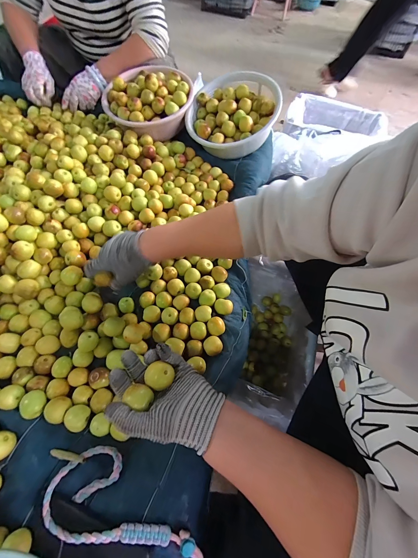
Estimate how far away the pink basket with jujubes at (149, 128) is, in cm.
67.0
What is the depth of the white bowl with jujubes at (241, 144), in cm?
65.8
